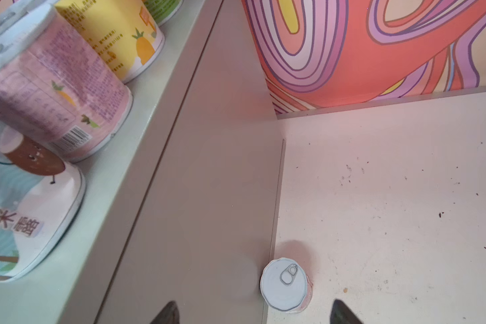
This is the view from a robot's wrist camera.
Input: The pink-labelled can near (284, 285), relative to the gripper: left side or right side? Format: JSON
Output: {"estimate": "right"}
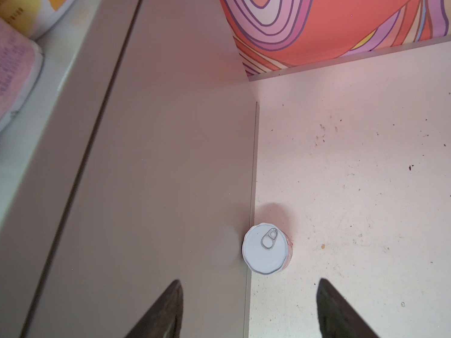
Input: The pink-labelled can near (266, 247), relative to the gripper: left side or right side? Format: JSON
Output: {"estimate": "right"}
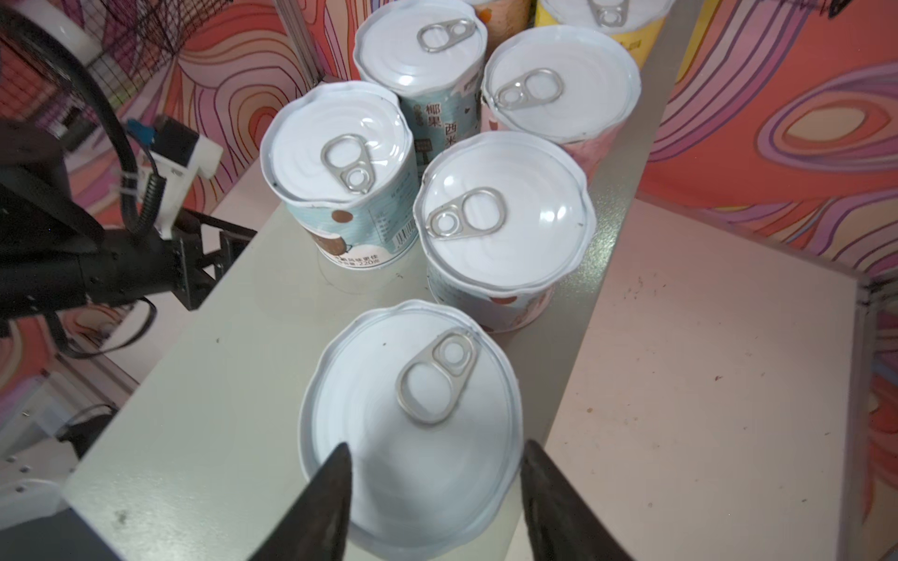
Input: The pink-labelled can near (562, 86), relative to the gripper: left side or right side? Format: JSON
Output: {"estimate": "right"}
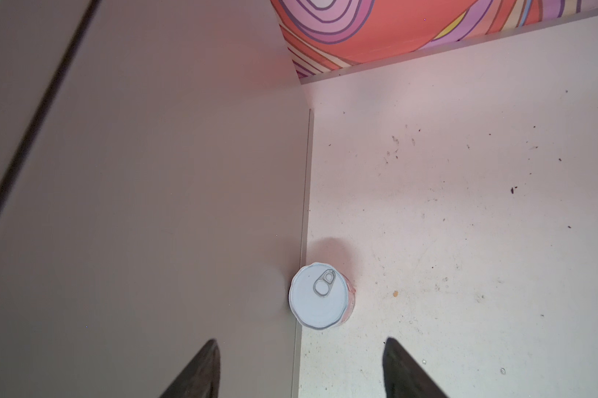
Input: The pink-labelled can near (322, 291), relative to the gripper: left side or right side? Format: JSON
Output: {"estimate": "right"}
